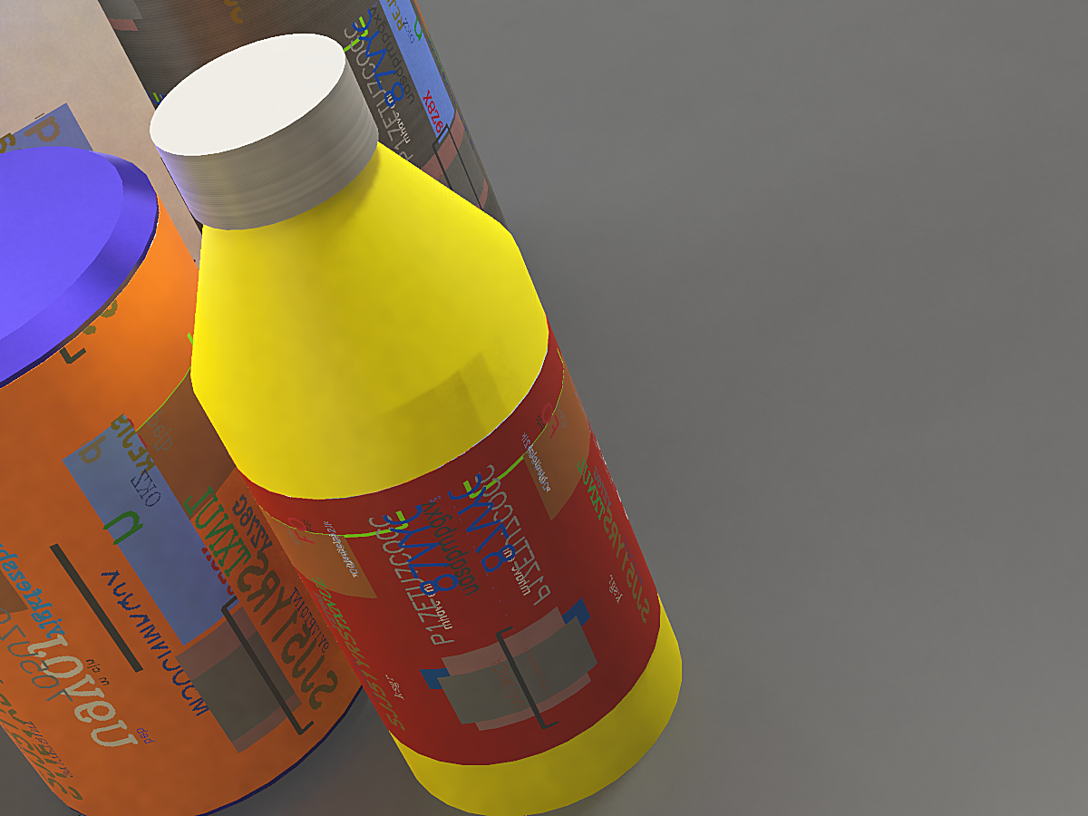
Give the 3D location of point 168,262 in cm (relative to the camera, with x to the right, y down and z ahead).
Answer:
(-6.2, -2.4, 30.6)

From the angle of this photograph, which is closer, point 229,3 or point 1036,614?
point 1036,614

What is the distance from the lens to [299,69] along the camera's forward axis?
0.264 meters

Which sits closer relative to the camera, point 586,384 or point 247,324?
point 247,324

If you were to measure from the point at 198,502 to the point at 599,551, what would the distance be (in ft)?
0.224

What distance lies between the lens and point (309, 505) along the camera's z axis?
0.281 meters

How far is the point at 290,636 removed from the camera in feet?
1.103

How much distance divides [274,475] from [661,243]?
0.602 ft

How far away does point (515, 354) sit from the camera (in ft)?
0.914

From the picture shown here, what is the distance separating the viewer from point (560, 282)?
443 mm

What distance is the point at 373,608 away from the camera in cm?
29.5

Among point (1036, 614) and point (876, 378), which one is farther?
point (876, 378)

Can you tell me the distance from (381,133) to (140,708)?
141 mm

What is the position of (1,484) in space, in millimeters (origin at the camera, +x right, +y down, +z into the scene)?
(-85, 12, 292)

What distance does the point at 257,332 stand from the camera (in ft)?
0.880

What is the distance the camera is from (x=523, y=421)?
0.283 meters

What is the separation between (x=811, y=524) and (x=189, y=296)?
0.417 ft
